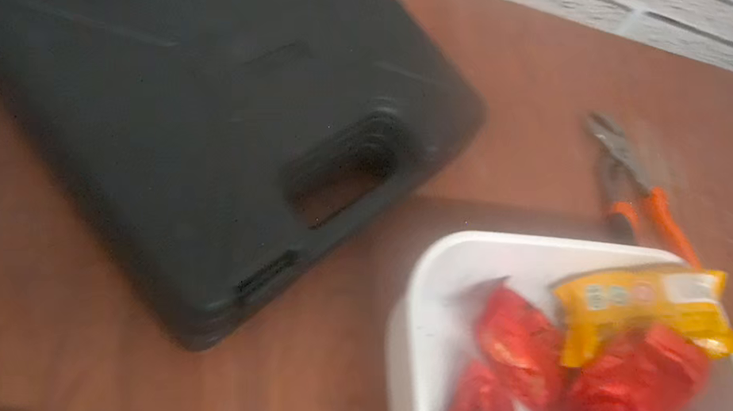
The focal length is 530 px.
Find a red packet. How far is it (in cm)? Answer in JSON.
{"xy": [649, 371], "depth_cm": 33.0}
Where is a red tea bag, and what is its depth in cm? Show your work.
Location: (516, 332)
Edge pixels: (485, 309), (561, 390)
Size in the image = √((561 − 485)² + (390 − 309)²) = 111 px
True size ≈ 7.1 cm
Depth = focal length × true size ÷ size in the image = 530 × 7.1 ÷ 111 = 33.9 cm
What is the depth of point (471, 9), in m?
0.519
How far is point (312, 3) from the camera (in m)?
0.338
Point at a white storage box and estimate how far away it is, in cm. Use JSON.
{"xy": [453, 279], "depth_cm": 33.6}
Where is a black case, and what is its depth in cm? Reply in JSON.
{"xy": [209, 74], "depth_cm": 28.4}
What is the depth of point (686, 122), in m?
0.597
